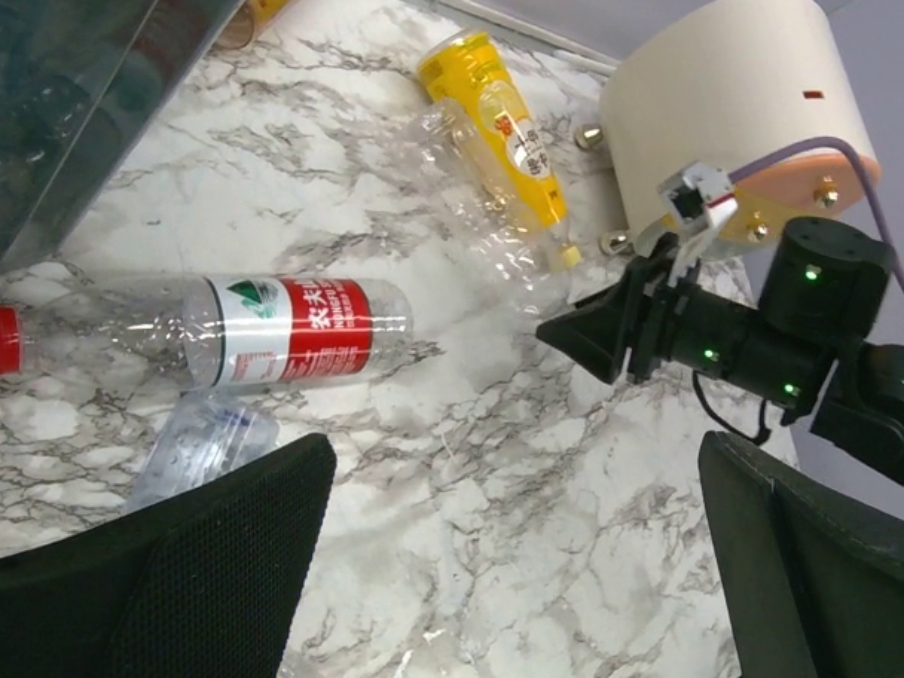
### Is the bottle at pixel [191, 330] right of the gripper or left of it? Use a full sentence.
To grasp the bottle at pixel [191, 330], the jaws have to slide left.

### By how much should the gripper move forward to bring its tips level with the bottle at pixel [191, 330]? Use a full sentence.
The gripper's remaining advance to be level with the bottle at pixel [191, 330] is 0.149 m.

